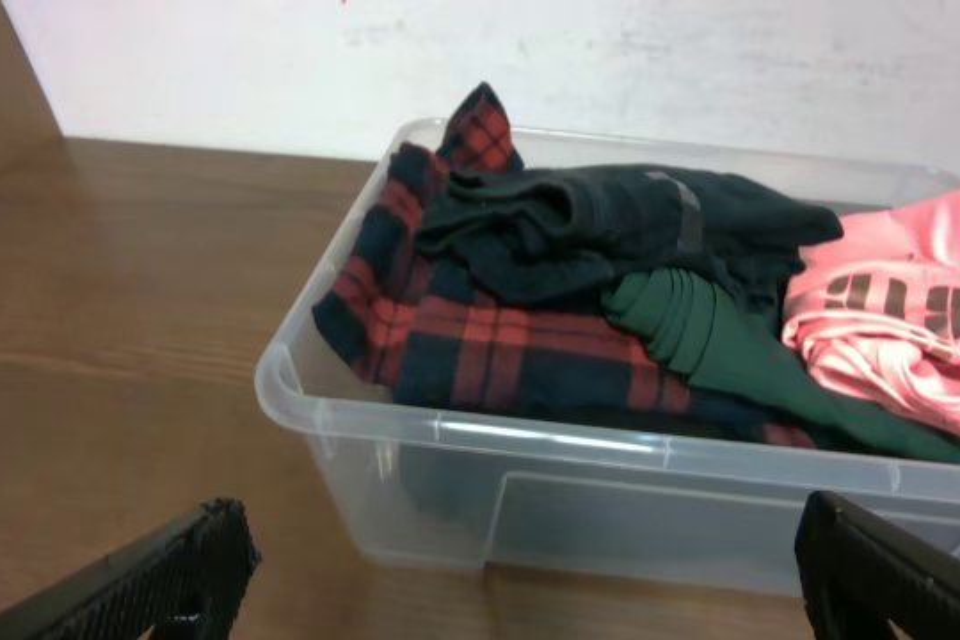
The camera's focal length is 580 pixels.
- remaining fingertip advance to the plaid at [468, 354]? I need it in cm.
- Roughly 15 centimetres ahead of the tips.
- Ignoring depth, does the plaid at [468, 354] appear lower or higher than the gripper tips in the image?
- In the image, the plaid at [468, 354] appears higher than the gripper tips.
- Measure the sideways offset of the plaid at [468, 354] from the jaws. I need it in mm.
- Maybe 19 millimetres left.
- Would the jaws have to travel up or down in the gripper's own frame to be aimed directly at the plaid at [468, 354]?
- Move down.
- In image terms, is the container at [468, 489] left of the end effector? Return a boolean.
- true
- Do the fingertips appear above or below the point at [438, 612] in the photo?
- The fingertips appear above the point at [438, 612] in the photo.
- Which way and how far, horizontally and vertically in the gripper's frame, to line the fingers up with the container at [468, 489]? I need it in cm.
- Move 2 centimetres left and 10 centimetres down.
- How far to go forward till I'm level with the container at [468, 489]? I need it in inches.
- About 5 inches, forward only.
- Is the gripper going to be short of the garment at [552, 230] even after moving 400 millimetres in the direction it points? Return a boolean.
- false
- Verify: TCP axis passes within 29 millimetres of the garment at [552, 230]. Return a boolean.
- true
